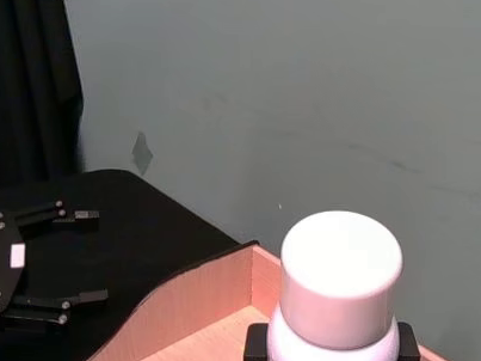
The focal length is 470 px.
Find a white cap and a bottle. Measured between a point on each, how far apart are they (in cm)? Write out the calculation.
White cap: pixel (335, 276), depth ≈ 12.0 cm
Bottle: pixel (332, 329), depth ≈ 12.4 cm
Offset in the image plane ≈ 1.4 cm
Depth offset = 12.4 - 12.0 = 0.4 cm
Straight-line distance = √(offset in the image plane² + depth offset²) = √(1.4² + 0.4²) = 1.5 cm
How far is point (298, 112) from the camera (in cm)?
50.1
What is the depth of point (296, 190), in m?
0.533
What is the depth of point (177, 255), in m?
0.593
